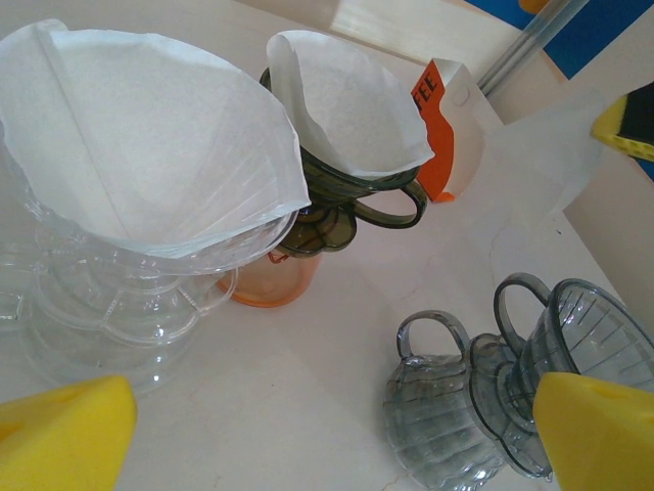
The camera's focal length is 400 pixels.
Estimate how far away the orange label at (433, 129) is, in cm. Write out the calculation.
Real span: about 17.1 cm
Opposite edges: (429, 63), (439, 200)
Span in the image = sqrt((439 - 429)^2 + (200 - 63)^2) = 137 px
Depth = focal length * real span / span in the image = 400 * 17.1 / 137 = 49.9 cm
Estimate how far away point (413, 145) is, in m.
0.23
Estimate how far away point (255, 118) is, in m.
0.18
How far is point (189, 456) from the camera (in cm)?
24.7
